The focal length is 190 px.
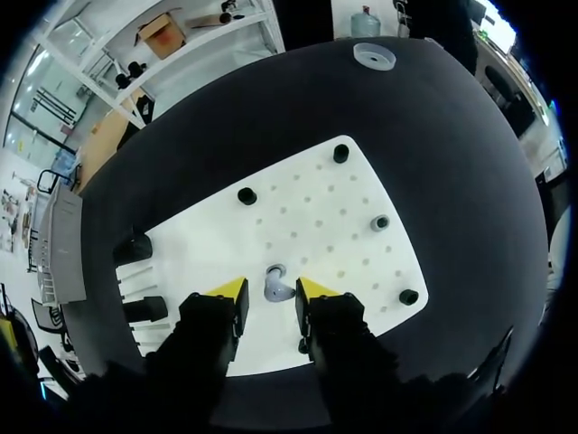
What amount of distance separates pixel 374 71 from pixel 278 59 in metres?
0.132

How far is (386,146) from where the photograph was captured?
14.5cm

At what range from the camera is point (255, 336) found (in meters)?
0.124

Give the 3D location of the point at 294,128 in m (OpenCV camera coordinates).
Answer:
(0.016, -0.077, 0.168)

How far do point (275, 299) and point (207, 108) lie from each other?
22.4 centimetres

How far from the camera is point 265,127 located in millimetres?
175

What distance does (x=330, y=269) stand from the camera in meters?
0.127

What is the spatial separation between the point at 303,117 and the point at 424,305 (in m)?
0.199

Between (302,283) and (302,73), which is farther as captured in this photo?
(302,73)

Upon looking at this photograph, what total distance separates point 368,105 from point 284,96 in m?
0.091

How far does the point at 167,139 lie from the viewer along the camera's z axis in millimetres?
206

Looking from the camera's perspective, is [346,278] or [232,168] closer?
[346,278]

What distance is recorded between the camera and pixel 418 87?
0.506 feet

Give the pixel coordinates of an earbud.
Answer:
(277, 285)

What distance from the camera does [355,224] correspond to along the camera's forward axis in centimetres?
13.1

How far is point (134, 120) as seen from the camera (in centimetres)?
95.8

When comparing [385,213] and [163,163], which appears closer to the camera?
[385,213]

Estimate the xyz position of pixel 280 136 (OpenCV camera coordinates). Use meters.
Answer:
(0.002, -0.069, 0.169)
